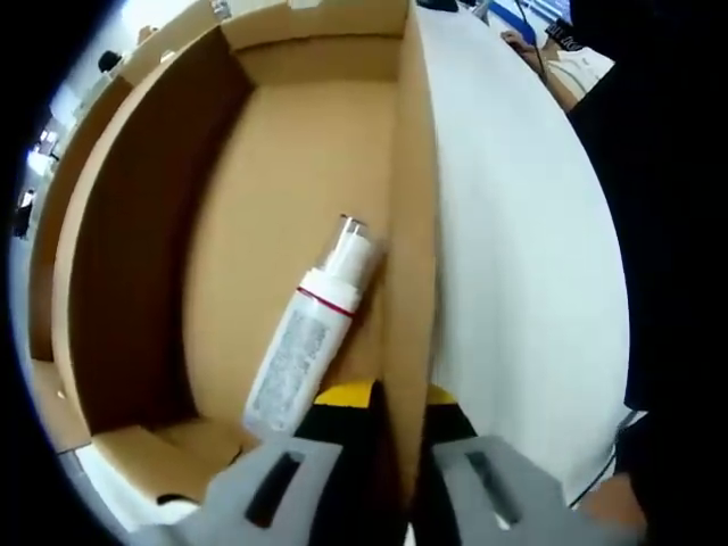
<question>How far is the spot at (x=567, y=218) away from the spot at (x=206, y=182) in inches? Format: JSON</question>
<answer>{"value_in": 11.6}</answer>
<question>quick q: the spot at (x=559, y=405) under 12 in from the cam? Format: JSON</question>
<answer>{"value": true}</answer>
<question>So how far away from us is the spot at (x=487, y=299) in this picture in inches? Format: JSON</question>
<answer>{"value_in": 5.5}</answer>
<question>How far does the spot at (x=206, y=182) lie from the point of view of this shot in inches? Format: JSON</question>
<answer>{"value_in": 5.4}</answer>
